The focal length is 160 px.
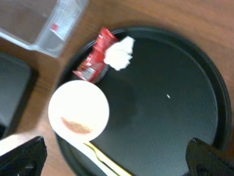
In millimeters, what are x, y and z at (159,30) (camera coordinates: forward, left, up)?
(336, -90, 121)

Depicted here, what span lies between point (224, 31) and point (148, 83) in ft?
0.655

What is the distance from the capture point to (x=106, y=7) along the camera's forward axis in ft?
1.240

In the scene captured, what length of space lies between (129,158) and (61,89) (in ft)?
0.668

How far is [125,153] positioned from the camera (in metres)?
0.338

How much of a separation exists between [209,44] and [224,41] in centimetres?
3.2

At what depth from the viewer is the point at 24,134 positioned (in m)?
0.370

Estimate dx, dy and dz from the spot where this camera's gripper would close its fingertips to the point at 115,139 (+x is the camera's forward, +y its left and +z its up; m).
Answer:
(0.248, 0.002, -0.077)

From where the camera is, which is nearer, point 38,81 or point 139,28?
point 139,28

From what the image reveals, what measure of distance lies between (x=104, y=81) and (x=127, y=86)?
0.055 metres

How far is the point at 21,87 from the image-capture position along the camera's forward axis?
1.246ft

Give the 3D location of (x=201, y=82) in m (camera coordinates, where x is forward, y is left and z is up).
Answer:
(0.332, -0.178, 0.012)

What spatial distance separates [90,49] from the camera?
35.4 cm

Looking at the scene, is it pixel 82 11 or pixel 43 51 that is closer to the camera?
pixel 43 51

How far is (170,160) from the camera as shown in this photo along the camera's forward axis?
326mm

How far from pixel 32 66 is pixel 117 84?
8.43 inches

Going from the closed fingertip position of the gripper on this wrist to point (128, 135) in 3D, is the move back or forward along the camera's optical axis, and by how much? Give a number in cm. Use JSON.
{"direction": "forward", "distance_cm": 24.6}

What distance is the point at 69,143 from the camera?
0.349 m

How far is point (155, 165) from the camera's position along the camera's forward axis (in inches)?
12.93

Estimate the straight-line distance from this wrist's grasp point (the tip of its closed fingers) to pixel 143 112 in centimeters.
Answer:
25.3

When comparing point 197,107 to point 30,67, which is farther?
point 30,67

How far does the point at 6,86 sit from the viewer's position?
38.5 centimetres

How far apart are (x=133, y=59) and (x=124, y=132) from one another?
0.526 feet

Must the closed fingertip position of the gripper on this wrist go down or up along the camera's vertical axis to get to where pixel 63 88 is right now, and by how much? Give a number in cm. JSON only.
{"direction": "up", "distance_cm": 3.3}

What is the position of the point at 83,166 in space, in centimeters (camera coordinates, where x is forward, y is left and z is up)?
(34.4, 7.4, -17.0)
